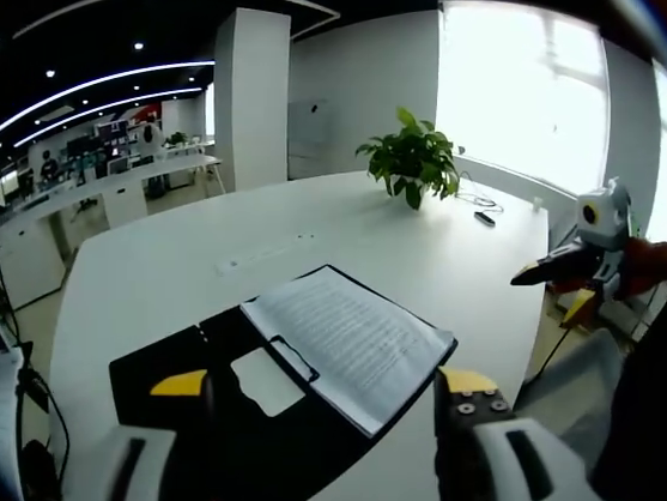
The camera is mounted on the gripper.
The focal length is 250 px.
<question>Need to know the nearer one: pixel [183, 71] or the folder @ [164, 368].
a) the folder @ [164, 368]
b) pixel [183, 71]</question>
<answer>a</answer>
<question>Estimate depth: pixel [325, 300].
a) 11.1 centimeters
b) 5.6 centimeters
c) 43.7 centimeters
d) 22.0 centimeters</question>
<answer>c</answer>
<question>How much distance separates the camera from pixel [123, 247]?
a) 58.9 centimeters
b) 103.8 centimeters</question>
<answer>a</answer>
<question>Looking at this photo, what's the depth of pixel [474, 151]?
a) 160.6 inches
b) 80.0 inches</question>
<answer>b</answer>
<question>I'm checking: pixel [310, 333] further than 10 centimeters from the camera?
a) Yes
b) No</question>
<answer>a</answer>
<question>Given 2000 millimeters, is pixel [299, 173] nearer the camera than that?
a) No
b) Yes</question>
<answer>a</answer>
